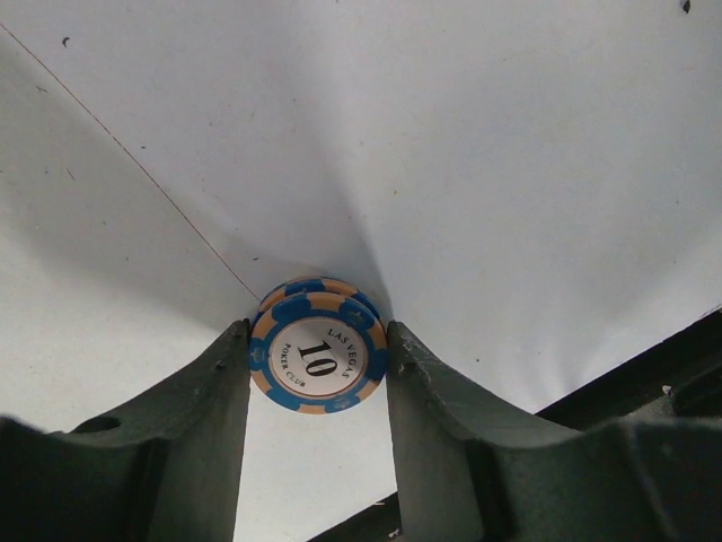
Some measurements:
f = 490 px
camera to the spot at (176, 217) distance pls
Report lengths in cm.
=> 13.2 centimeters
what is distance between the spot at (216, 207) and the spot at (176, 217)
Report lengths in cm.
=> 1.2 centimeters
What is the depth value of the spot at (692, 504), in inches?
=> 1.3 inches
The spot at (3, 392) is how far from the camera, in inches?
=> 6.0 inches
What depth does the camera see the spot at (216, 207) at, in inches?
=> 5.2 inches
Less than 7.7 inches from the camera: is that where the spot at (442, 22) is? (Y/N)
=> Y
